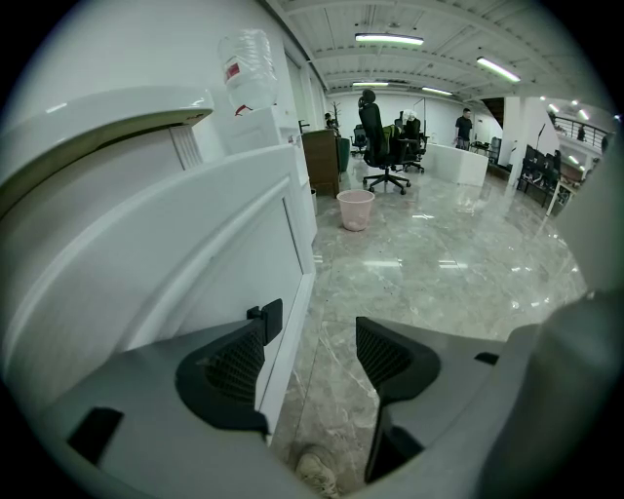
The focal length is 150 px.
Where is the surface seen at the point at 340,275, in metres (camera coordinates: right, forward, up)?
(0.163, 0.815, -0.152)

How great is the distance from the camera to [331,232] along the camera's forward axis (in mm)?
1154

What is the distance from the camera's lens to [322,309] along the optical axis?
0.670m

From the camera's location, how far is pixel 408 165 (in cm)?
258.5

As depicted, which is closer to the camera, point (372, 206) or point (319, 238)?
point (319, 238)

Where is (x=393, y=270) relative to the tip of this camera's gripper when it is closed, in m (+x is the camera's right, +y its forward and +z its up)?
(0.456, 0.661, -0.072)

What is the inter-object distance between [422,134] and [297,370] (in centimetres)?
386.9

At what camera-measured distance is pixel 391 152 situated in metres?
1.396

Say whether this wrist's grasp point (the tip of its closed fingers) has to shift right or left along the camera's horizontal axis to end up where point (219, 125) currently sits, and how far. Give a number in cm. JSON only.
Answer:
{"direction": "left", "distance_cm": 57.4}

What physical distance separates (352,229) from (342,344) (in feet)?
2.699

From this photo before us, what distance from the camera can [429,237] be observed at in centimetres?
92.8

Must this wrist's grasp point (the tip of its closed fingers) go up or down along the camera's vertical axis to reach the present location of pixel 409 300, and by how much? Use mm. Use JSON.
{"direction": "down", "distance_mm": 201}

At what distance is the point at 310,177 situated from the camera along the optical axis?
5.226ft

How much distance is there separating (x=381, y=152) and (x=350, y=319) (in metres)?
1.730

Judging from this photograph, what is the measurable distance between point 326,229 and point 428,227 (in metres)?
0.858

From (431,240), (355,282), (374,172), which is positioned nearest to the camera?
(355,282)

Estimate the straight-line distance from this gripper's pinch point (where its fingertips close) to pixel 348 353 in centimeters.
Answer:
54.9

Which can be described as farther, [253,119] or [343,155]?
[343,155]

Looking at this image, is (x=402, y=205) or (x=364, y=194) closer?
(x=364, y=194)

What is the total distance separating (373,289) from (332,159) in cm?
132.9

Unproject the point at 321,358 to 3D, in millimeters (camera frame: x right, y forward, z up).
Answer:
(36, 502, -435)

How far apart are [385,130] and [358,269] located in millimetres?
1648

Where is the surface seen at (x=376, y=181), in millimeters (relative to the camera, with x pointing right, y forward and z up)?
(843, 1728, 871)

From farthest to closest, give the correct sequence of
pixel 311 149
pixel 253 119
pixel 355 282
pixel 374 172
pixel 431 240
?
1. pixel 374 172
2. pixel 311 149
3. pixel 431 240
4. pixel 355 282
5. pixel 253 119

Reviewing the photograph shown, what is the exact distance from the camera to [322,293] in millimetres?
740

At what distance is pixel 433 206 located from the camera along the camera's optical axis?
1.278 metres

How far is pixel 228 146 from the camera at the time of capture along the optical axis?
761 mm
